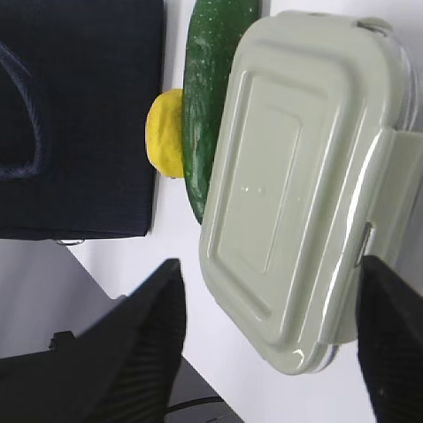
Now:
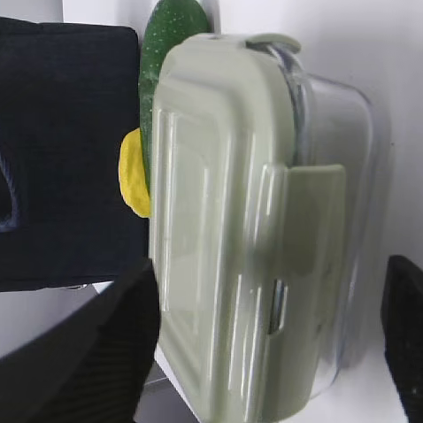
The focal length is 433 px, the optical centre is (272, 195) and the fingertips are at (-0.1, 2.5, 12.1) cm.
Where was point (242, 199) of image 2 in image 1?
[344, 154]
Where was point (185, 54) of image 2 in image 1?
[285, 26]
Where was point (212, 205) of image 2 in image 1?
[307, 159]
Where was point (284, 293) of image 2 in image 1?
[370, 234]
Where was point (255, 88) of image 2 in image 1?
[372, 60]
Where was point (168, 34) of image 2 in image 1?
[223, 5]
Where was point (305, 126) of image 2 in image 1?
[411, 99]
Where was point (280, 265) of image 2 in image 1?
[372, 211]
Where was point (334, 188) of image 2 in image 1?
[421, 152]
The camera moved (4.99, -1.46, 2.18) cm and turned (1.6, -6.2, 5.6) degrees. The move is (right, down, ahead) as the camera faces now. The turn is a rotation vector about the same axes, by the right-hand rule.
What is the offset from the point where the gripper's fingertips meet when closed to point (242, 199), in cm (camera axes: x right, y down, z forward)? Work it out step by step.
In image 1: (344, 154)
Lens distortion: small
Without the rotation = (344, 154) rotated by (-1.6, 6.2, -5.6) degrees = (389, 156)
Parallax in x = 389 − 242 = 147 px
Pixels from centre = 389 − 272 = 117 px
Depth = (focal length × move right − pixels from centre × move ahead) / parallax = (433 × 4.99 − 117 × 2.18) / 147 = (2160.67 − 255.06) / 147 = 1905.61 / 147 = 13.0 cm
Right of the camera = (x − centre x) × depth / focal length = (242 − 272) × 13.0 / 433 = -0.9 cm
Down from the camera = (y − centre y) × depth / focal length = (199 − 195) × 13.0 / 433 = 0.1 cm
From the fingertips = (right, down, depth) − fingertips = (-0.9, 0.1, 13.0) − (-0.1, 2.5, 12.1) = (-0.8, -2.4, 0.9) cm
Is that point where the fingertips would close? no
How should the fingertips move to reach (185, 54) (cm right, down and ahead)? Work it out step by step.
In image 1: (285, 26)
Lens distortion: small
Without the rotation = (285, 26) rotated by (-1.6, 6.2, -5.6) degrees = (316, 36)
Parallax in x = 316 − 185 = 131 px
Pixels from centre = 316 − 272 = 44 px
Depth = (focal length × move right − pixels from centre × move ahead) / parallax = (433 × 4.99 − 44 × 2.18) / 131 = (2160.67 − 95.92) / 131 = 2064.75 / 131 = 15.8 cm
Right of the camera = (x − centre x) × depth / focal length = (185 − 272) × 15.8 / 433 = -3.2 cm
Down from the camera = (y − centre y) × depth / focal length = (54 − 195) × 15.8 / 433 = -5.1 cm
From the fingertips = (right, down, depth) − fingertips = (-3.2, -5.1, 15.8) − (-0.1, 2.5, 12.1) = (-3.1, -7.6, 3.7) cm
Is that point where the fingertips would close? no
